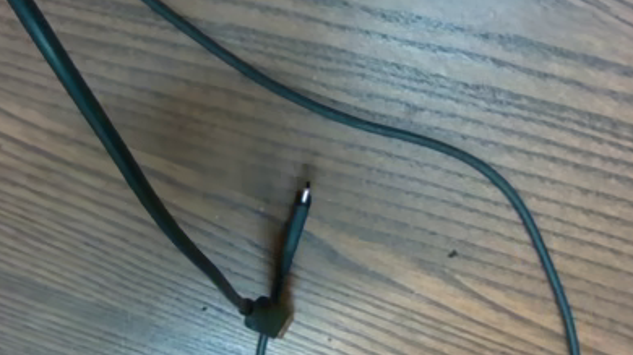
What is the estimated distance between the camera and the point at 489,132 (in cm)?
22.4

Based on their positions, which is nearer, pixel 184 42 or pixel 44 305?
pixel 184 42

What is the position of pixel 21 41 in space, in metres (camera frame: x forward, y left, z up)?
(0.208, 0.115, 0.053)

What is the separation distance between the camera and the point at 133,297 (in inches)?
9.15

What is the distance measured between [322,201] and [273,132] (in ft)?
0.12

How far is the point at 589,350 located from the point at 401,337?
9.3 centimetres

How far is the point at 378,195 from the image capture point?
0.23 metres

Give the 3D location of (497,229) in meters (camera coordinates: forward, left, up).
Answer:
(0.233, -0.080, -0.023)

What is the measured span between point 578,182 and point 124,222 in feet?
0.65

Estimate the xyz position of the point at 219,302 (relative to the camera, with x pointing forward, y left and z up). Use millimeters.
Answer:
(235, 44, -57)

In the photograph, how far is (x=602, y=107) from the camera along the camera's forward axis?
224 mm

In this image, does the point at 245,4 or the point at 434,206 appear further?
the point at 434,206

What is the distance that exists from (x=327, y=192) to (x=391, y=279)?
0.166ft

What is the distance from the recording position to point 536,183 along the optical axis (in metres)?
0.23

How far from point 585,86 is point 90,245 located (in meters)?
0.22

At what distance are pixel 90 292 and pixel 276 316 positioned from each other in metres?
0.09

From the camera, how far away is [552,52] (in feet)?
0.72

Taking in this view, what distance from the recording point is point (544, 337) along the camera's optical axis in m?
0.25

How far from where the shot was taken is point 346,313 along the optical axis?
23.8cm

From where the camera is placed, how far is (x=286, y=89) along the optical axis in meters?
0.21
